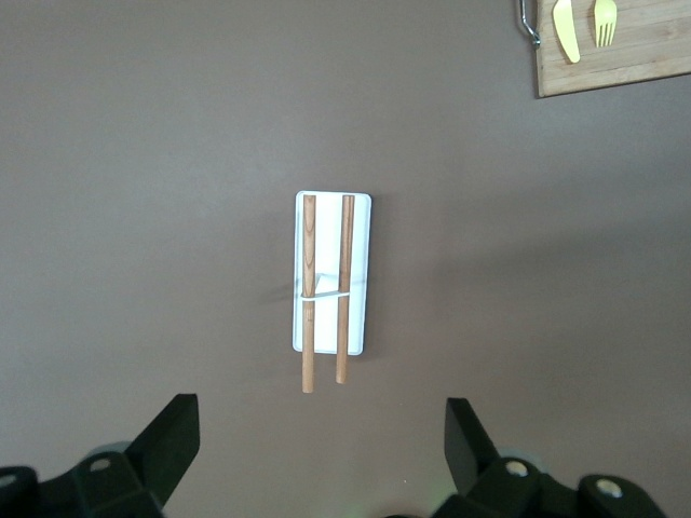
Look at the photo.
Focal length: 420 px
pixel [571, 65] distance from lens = 53 cm
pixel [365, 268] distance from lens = 60 cm
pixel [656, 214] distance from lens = 57 cm
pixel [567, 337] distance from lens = 61 cm
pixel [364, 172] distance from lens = 58 cm
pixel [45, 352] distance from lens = 66 cm
